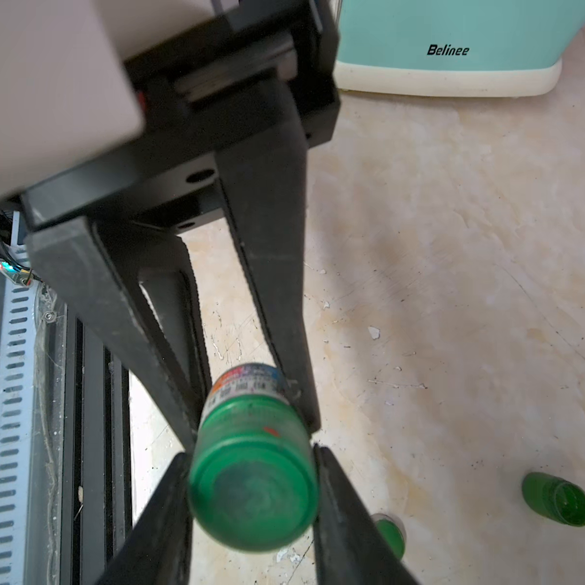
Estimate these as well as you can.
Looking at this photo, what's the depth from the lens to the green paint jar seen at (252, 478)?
~7.8 centimetres
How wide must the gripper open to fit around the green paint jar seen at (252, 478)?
~2.9 centimetres
